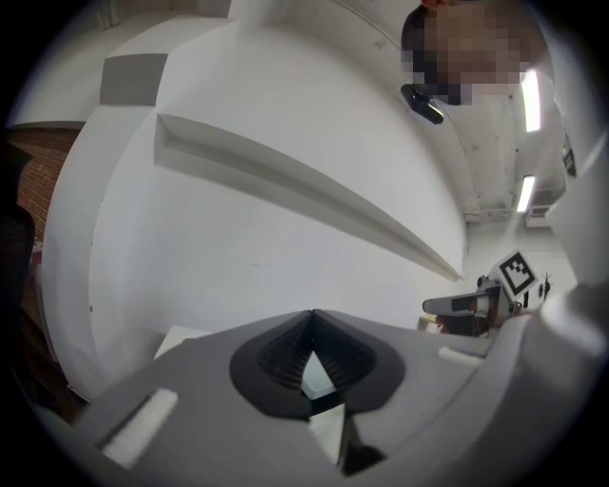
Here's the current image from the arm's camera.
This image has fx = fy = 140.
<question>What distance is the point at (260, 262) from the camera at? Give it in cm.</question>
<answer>60.3</answer>
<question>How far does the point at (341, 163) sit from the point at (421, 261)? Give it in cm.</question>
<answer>142.4</answer>
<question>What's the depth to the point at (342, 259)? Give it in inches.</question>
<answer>31.5</answer>
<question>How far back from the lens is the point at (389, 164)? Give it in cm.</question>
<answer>77.0</answer>
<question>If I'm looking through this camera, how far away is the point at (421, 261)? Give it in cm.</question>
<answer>131.4</answer>
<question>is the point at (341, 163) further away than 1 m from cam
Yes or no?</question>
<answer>no</answer>
